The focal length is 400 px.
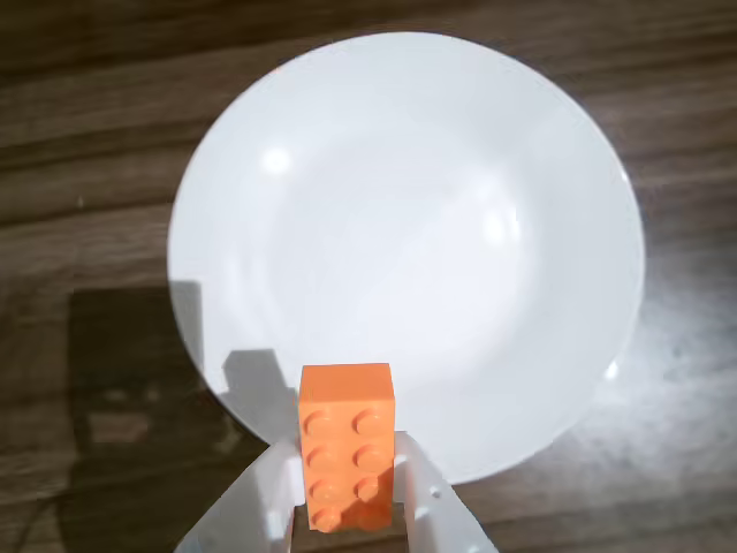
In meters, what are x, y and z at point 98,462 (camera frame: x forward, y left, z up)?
(0.171, 0.101, -0.068)

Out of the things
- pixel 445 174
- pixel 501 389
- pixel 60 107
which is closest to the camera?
pixel 501 389

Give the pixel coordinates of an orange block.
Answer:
[346, 444]

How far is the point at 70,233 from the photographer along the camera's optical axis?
0.191 metres

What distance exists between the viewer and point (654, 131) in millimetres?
181

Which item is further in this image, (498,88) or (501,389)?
(498,88)

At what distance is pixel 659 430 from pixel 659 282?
0.060m

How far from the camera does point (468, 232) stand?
17.0cm

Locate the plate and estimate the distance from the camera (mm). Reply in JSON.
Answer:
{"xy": [461, 174], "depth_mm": 175}

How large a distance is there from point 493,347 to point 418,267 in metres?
0.043

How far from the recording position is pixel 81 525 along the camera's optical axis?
0.166 metres

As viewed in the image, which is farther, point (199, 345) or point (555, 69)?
point (555, 69)

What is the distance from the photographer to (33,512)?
0.554ft

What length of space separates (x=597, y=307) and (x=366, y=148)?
0.373ft

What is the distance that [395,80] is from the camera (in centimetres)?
18.1

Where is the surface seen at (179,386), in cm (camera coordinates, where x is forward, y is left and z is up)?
(17.4, 6.9, -3.7)

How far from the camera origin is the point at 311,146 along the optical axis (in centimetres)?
17.9

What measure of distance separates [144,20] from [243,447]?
221mm

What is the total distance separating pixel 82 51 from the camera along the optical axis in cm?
21.0
